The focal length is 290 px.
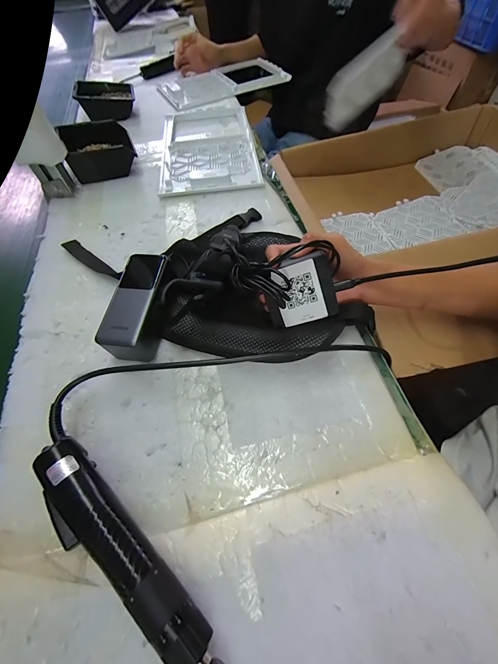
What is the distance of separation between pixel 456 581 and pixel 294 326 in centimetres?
26.0

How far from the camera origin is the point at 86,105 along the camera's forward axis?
727 millimetres

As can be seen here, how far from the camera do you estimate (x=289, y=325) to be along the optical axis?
343 millimetres

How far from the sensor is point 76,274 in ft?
1.446

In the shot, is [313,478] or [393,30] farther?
[393,30]

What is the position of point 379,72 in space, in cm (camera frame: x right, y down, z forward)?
(25.2, -50.3, 56.0)

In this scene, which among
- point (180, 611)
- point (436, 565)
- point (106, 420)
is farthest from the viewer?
point (106, 420)

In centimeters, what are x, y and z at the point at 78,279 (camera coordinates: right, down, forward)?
(-25.8, -8.0, 43.6)

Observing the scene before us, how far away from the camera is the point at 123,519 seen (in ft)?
0.804

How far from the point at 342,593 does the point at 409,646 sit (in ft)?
0.174

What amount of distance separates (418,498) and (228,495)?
171mm

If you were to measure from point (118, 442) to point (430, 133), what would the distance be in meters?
1.029

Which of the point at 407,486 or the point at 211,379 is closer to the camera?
the point at 407,486

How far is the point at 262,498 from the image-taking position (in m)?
0.266

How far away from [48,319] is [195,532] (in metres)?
0.327

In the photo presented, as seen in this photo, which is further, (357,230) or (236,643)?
(357,230)

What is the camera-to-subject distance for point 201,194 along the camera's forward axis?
1.791ft

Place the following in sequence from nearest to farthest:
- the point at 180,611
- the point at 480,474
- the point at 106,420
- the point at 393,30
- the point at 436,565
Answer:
the point at 180,611, the point at 436,565, the point at 106,420, the point at 480,474, the point at 393,30

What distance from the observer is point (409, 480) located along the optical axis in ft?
0.867

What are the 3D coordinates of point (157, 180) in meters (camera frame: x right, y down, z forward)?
(-0.186, -0.306, 0.584)

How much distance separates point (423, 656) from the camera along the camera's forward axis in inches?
8.31

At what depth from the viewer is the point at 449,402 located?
1.157 m

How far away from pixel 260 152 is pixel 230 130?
0.413 ft
